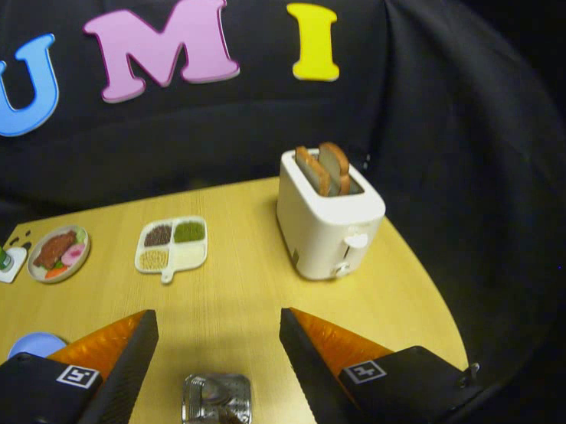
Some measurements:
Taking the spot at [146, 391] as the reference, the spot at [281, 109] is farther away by 0.362 metres.
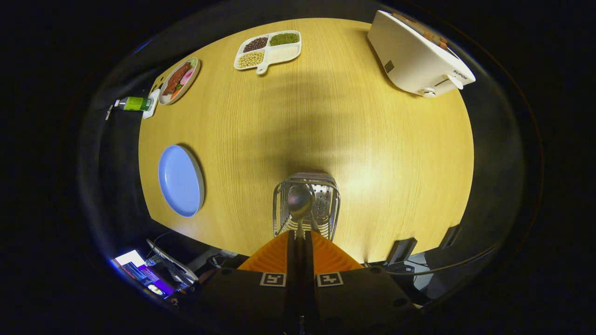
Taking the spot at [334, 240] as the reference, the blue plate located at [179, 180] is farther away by 0.044 metres.
